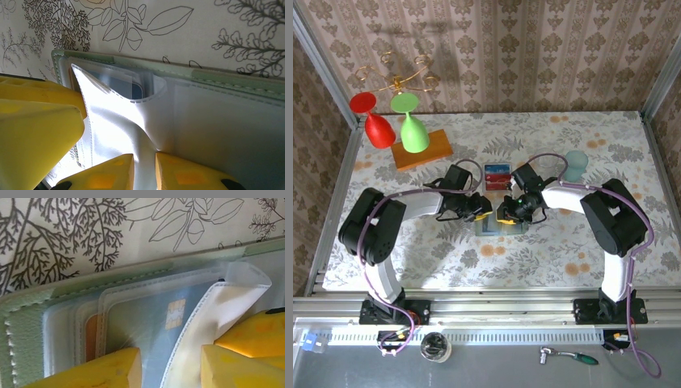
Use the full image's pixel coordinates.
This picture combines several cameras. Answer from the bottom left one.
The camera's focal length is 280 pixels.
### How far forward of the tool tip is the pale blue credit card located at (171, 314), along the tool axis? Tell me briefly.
That'd be 0.018 m.

